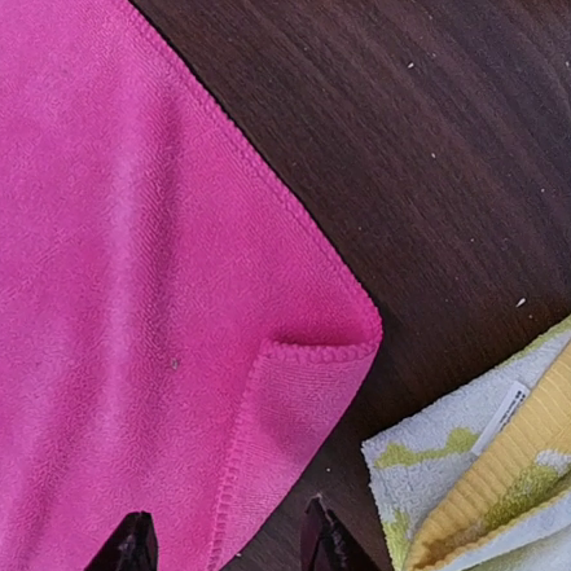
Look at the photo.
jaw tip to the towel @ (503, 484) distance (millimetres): 98
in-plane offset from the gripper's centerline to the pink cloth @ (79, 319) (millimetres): left: 55; up: 16
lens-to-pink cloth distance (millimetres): 158
